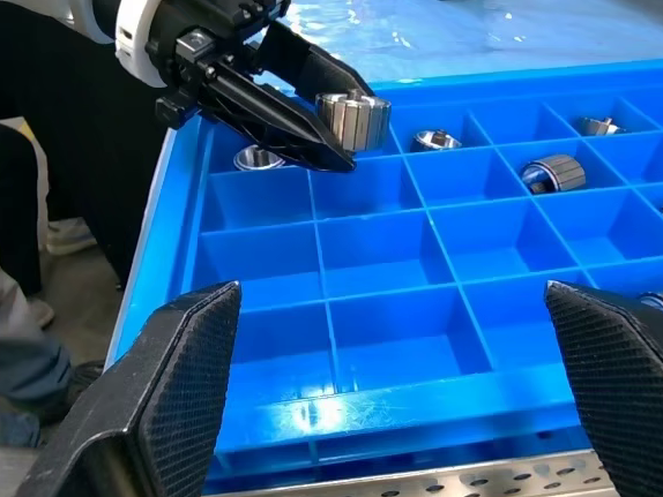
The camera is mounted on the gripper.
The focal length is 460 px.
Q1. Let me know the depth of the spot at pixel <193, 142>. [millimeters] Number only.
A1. 251

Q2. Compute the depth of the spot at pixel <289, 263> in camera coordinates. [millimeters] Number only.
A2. 230

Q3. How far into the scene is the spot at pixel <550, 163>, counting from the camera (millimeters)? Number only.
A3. 249

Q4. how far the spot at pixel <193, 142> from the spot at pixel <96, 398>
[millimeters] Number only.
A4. 210

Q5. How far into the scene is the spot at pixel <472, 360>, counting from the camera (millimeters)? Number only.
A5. 178

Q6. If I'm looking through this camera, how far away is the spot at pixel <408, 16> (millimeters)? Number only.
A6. 571

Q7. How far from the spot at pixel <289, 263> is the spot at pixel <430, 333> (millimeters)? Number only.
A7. 77

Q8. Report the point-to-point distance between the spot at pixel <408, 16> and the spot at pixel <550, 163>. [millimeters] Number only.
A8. 407

